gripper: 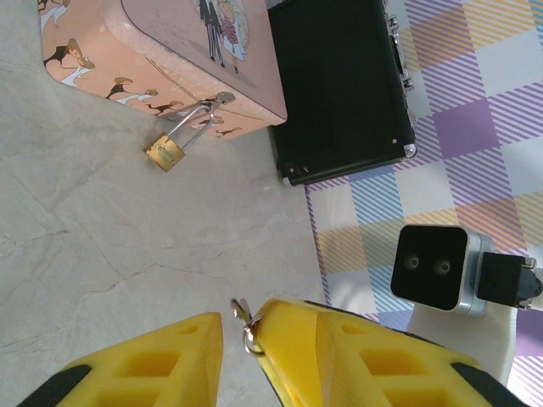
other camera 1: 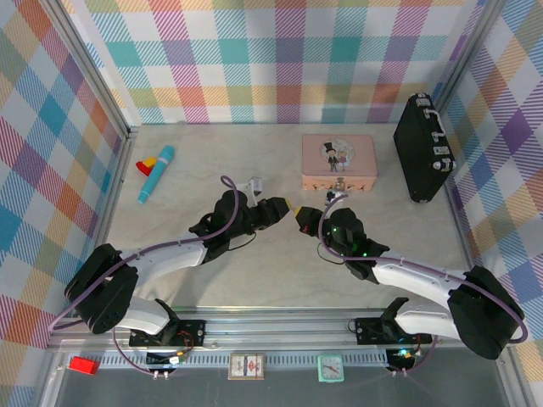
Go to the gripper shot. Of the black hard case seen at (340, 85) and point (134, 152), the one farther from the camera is the black hard case seen at (340, 85).
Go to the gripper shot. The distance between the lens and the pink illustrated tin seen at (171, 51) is twenty-three centimetres.
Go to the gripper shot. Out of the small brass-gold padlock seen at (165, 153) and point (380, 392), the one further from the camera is the small brass-gold padlock seen at (165, 153).
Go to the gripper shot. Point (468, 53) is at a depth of fifty-eight centimetres.
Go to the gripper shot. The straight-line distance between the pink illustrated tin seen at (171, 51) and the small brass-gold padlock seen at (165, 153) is ten centimetres.
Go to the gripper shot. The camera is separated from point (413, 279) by seventeen centimetres.
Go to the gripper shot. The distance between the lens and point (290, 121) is fifty-four centimetres.
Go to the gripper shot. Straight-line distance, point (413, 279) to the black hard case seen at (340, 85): thirty-nine centimetres.
